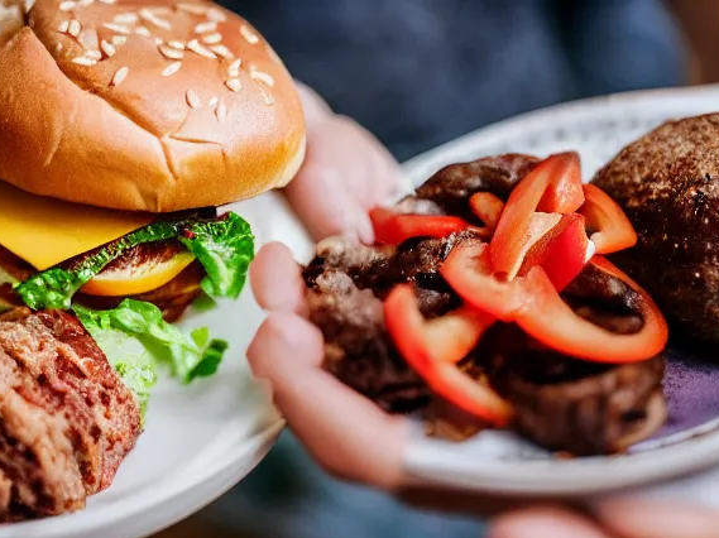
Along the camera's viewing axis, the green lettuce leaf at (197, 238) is 50.1 centimetres out.
